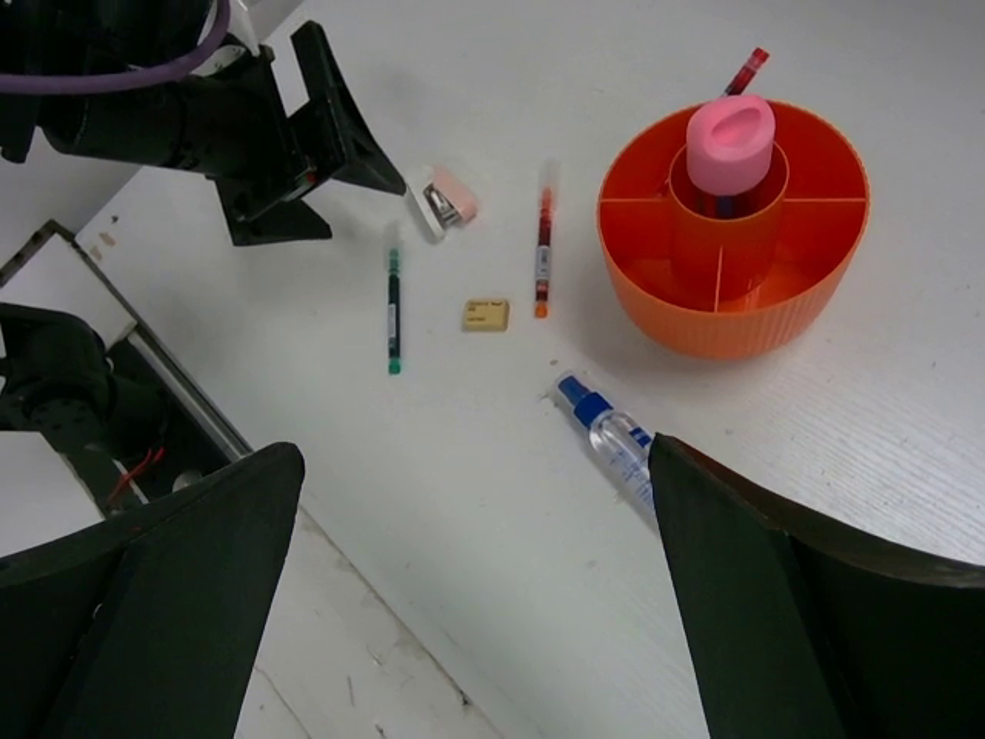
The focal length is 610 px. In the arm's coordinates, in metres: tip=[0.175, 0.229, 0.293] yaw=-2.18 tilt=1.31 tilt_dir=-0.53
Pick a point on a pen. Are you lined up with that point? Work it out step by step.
Pen: at (394, 253)
Where the gripper would land if lowered straight down: (609, 573)
Offset right in the picture ≈ -0.159 m
Offset up in the picture ≈ 0.266 m
Picture right, in the arm's axes = (cos(yaw), sin(yaw)) = (cos(-2.18), sin(-2.18)) = (-0.572, -0.820)
Picture up, in the arm's axes = (-sin(yaw), cos(yaw)) = (0.820, -0.572)
Move = offset right × picture right + offset up × picture up = -0.159 × (-0.572, -0.820) + 0.266 × (0.820, -0.572) = (0.309, -0.022) m
Goal = tip + move = (0.175, 0.229) + (0.309, -0.022) = (0.484, 0.207) m
Distance to move = √(0.309² + (-0.022)²) = 0.310 m
Lined up (within 0.02 m)? 0.310 ≥ 0.02, so no
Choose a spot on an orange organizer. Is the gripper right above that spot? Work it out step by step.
Orange organizer: at (674, 260)
Where the gripper would land if lowered straight down: (609, 573)
Offset right in the picture ≈ 0.065 m
Offset up in the picture ≈ 0.185 m
Picture right, in the arm's axes = (cos(yaw), sin(yaw)) = (cos(-2.18), sin(-2.18)) = (-0.572, -0.820)
Picture up, in the arm's axes = (-sin(yaw), cos(yaw)) = (0.820, -0.572)
Move = offset right × picture right + offset up × picture up = 0.065 × (-0.572, -0.820) + 0.185 × (0.820, -0.572) = (0.115, -0.159) m
Goal = tip + move = (0.175, 0.229) + (0.115, -0.159) = (0.290, 0.070) m
Distance to move = √(0.115² + (-0.159)²) = 0.196 m
Lined up (within 0.02 m)? 0.196 ≥ 0.02, so no
